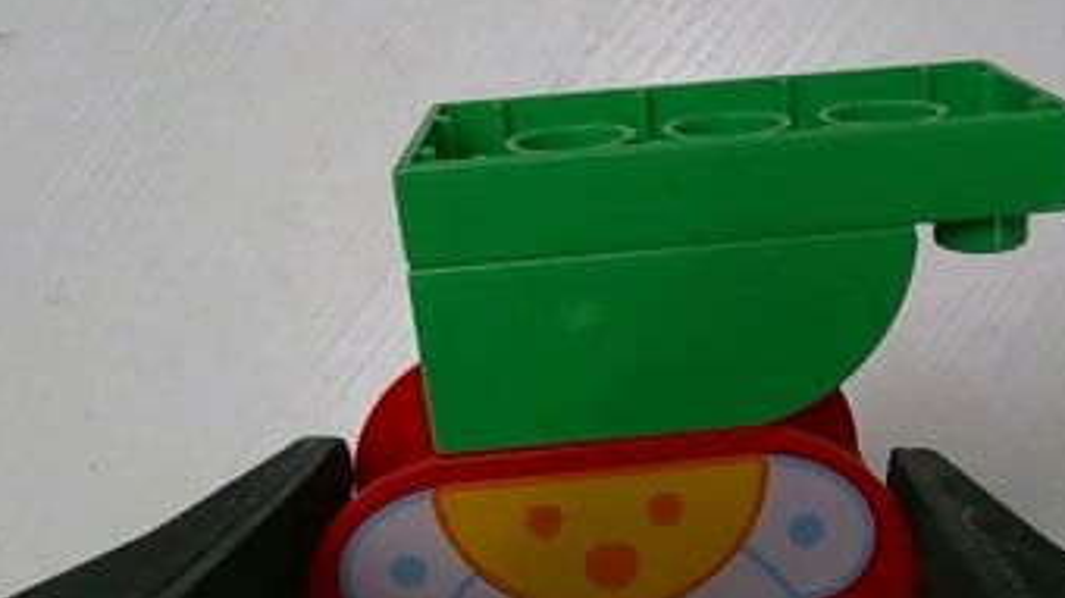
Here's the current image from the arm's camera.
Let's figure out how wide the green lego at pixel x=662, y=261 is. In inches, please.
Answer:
Approx. 2.2 in
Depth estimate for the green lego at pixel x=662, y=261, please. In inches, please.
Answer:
Approx. 4.4 in
